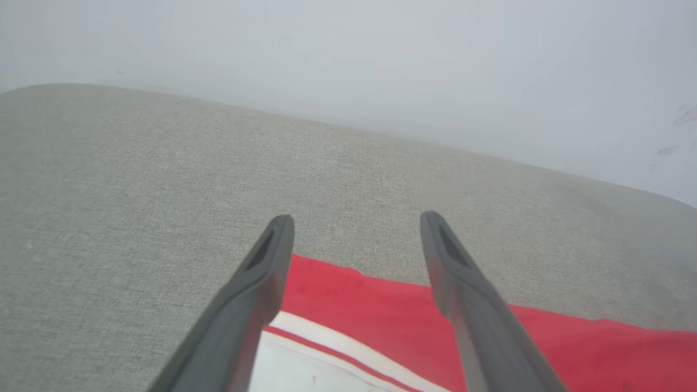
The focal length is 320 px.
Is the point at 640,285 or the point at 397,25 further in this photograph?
the point at 397,25

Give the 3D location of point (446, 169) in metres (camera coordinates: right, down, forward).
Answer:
(0.125, -0.035, 0.408)

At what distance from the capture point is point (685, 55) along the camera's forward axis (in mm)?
532

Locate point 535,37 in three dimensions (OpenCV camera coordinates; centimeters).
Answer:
(32.1, -27.5, 52.8)

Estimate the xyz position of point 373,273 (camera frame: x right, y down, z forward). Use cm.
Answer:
(2.0, 6.2, 25.8)

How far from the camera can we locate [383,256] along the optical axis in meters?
0.273

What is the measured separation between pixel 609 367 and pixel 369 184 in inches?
10.28

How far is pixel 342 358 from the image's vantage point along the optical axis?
0.635 ft

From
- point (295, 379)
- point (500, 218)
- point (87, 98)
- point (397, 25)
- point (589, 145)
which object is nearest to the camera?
point (295, 379)

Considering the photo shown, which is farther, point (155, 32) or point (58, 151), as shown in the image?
point (155, 32)

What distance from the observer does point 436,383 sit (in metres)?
0.192

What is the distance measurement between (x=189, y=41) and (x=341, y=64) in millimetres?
255

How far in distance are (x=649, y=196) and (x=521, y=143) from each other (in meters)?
0.245

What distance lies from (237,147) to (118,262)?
17.0 centimetres

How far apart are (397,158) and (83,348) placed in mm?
338

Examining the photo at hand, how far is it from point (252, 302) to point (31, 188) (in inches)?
12.10

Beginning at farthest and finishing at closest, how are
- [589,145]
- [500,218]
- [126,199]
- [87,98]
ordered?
[589,145] → [87,98] → [500,218] → [126,199]

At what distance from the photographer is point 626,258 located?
332mm

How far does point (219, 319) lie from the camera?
68 mm

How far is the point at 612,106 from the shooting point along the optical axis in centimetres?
60.0

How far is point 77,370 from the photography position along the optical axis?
0.179 m

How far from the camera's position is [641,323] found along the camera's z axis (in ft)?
0.871
